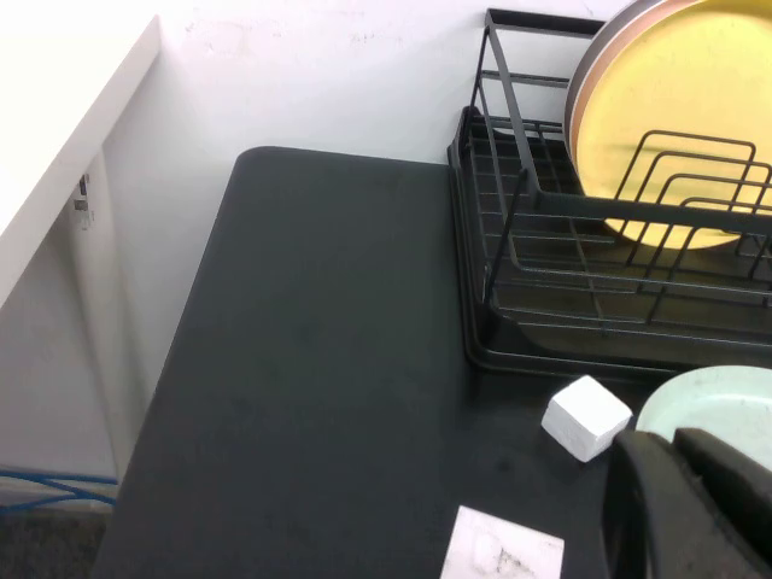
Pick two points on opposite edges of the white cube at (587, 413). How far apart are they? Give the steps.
Actual span ≈ 4.3 cm
Edge pixels: (561, 444), (607, 391)
Span in pixels = sqrt((607 - 561)^2 + (444 - 391)^2) = 70 px
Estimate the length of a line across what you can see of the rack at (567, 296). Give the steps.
Actual span ≈ 24.6 cm
Edge pixels: (452, 194), (764, 194)
Span in pixels = 764 - 452 = 312 px
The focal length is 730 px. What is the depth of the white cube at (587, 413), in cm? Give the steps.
Distance from the camera = focal length * actual span / span in pixels = 730 * 4.3 / 70 = 44.8 cm
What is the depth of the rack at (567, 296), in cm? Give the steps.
Distance from the camera = focal length * actual span / span in pixels = 730 * 24.6 / 312 = 57.6 cm
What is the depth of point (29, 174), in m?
0.454
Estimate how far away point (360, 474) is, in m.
0.412
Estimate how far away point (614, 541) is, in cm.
10.9
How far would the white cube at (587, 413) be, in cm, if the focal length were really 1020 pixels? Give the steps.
Distance from the camera = focal length * actual span / span in pixels = 1020 * 4.3 / 70 = 62.7 cm
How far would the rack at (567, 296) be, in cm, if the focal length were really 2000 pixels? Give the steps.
Distance from the camera = focal length * actual span / span in pixels = 2000 * 24.6 / 312 = 157.7 cm
